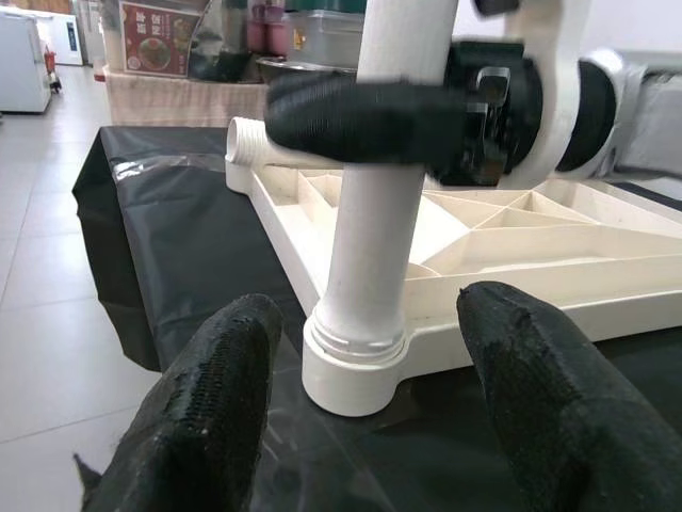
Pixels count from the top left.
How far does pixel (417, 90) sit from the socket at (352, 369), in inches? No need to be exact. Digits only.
5
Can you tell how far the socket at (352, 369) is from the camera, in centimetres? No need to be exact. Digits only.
22
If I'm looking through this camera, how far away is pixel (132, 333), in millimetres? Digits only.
863
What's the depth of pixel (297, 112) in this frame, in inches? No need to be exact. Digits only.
5
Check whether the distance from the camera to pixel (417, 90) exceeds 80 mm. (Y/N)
Y
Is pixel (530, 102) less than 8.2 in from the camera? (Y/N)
Y
